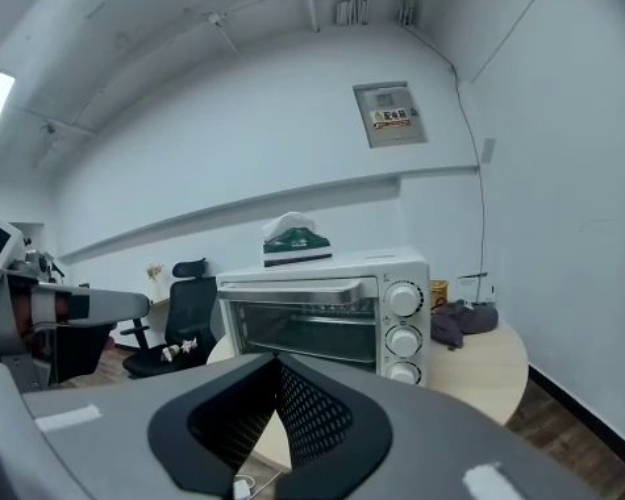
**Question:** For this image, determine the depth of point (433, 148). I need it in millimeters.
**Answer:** The depth is 1276 mm.

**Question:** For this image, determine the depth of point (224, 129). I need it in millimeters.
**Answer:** The depth is 1370 mm.

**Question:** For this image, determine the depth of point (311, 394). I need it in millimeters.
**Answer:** The depth is 75 mm.

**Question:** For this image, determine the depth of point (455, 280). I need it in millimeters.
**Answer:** The depth is 1321 mm.

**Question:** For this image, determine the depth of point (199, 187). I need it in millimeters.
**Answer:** The depth is 1398 mm.

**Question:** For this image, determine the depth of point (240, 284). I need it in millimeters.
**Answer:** The depth is 384 mm.

